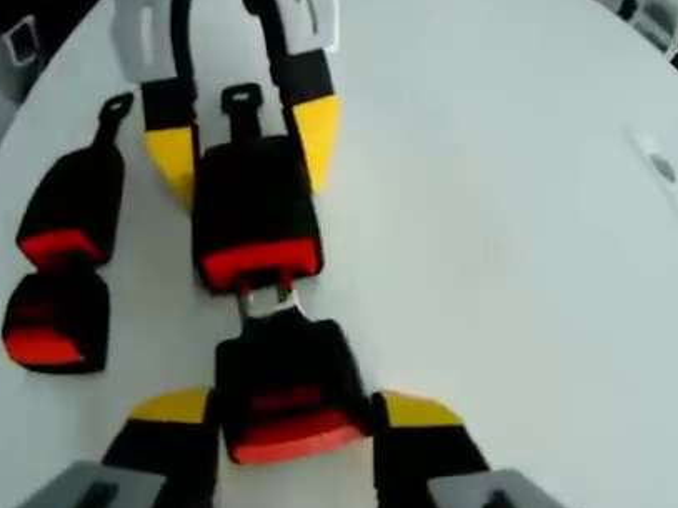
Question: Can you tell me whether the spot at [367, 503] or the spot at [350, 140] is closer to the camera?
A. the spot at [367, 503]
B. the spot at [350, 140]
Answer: A. the spot at [367, 503]

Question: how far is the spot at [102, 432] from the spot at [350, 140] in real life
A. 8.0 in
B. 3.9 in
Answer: A. 8.0 in

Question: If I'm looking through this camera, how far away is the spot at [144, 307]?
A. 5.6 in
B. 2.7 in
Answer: A. 5.6 in

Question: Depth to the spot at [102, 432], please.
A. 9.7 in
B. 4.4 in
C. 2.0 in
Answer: B. 4.4 in

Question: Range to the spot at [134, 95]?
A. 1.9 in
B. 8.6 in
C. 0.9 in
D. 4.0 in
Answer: B. 8.6 in

